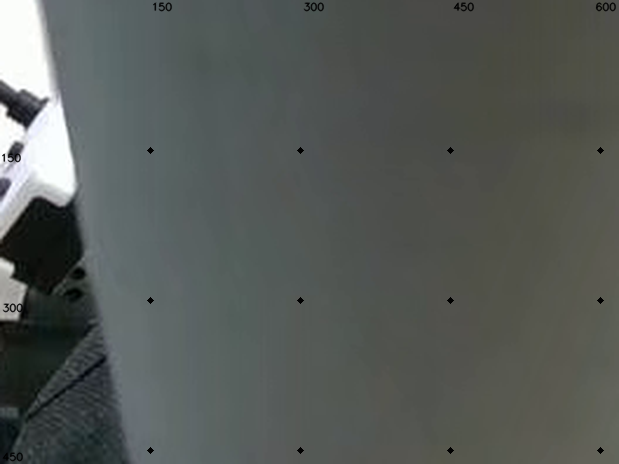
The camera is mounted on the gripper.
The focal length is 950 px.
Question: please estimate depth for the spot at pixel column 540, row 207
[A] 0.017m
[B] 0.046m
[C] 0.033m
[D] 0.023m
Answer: B

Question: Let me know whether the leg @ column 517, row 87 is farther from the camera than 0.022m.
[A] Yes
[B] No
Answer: A

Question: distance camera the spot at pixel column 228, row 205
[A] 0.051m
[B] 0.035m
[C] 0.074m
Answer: A

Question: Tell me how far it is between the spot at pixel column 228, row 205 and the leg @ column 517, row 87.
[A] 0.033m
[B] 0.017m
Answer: B

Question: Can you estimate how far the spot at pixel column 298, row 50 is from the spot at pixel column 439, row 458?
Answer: 0.025m

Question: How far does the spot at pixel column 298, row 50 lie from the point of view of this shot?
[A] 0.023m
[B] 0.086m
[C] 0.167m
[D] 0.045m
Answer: D

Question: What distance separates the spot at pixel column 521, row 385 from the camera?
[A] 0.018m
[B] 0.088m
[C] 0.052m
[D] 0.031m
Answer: C

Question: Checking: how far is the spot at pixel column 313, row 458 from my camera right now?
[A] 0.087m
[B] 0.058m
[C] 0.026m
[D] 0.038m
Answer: B

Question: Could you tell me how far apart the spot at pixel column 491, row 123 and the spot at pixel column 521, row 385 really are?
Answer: 0.016m

